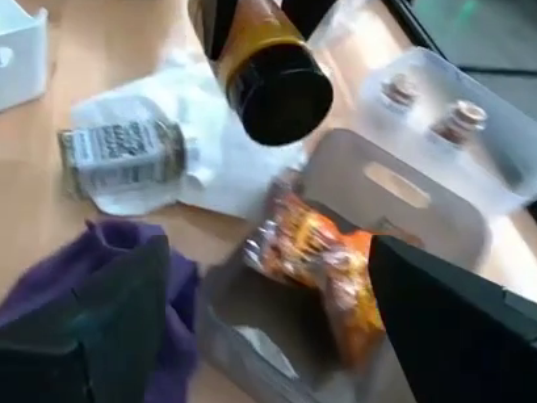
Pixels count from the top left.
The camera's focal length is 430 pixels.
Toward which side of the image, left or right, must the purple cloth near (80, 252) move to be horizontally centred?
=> right
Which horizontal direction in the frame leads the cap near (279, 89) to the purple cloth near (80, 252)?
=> left
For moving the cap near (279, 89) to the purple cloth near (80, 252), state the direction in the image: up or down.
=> down
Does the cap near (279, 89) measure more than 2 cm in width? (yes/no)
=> Yes
